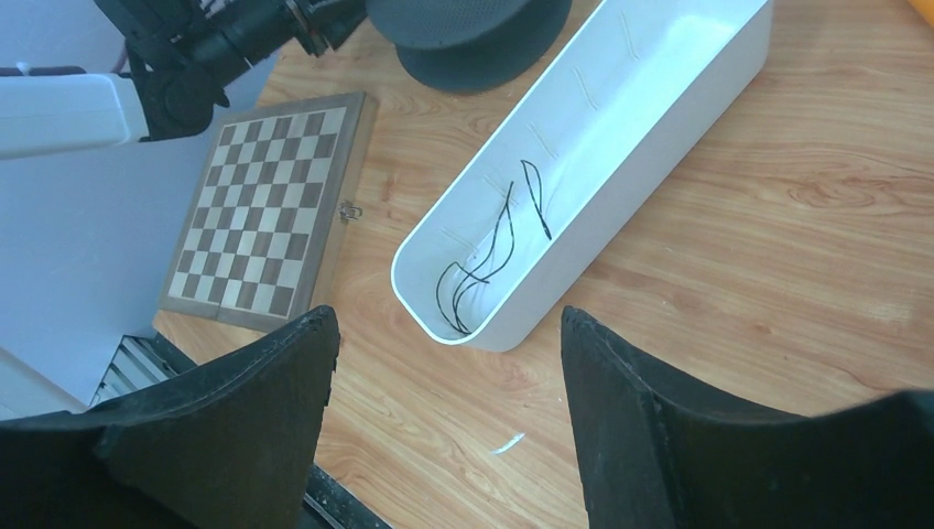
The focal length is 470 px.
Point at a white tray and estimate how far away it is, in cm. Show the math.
Location: (617, 198)
Edge pixels: (521, 99), (641, 204)
Span in the image = √((641 - 521)² + (204 - 99)²) = 159 px
True span ≈ 12.1 cm
Distance = focal length × true span / span in the image = 470 × 12.1 / 159 = 35.8 cm
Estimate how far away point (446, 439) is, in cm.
39.9
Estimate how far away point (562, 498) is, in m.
0.341
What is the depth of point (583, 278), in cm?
37.9
